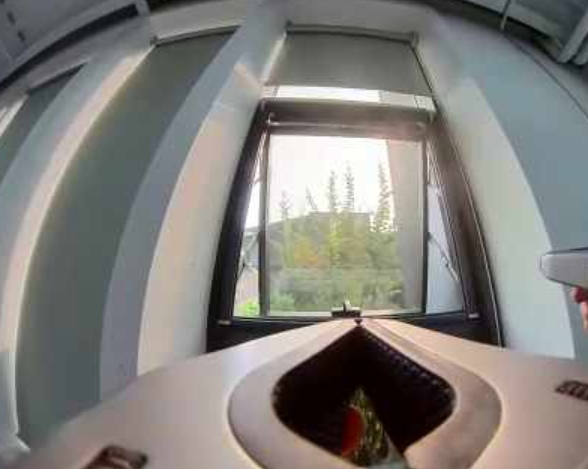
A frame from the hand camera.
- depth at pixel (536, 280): 30.7 centimetres
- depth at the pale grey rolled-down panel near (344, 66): 84.4 centimetres
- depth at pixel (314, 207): 91.6 centimetres
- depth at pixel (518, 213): 36.1 centimetres
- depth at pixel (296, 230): 93.0 centimetres
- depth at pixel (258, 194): 91.4 centimetres
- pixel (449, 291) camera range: 70.9 centimetres
